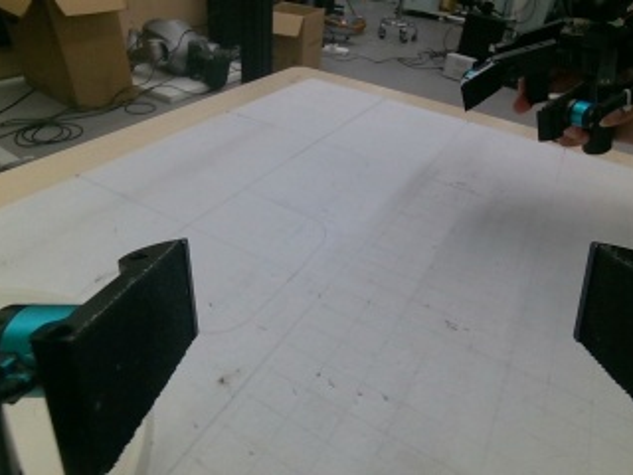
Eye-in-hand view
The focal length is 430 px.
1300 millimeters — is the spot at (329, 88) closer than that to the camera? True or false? true
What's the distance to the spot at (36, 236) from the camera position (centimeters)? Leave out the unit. 32.6
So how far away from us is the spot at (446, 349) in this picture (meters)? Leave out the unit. 0.264
